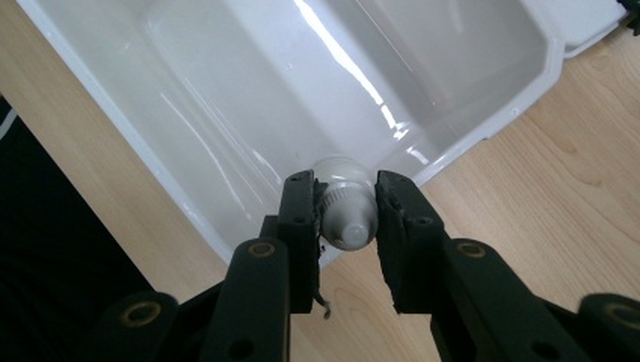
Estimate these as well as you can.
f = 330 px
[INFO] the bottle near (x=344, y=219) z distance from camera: 9.3cm
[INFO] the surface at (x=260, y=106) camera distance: 27.0cm
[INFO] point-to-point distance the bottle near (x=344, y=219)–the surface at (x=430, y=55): 21.4cm
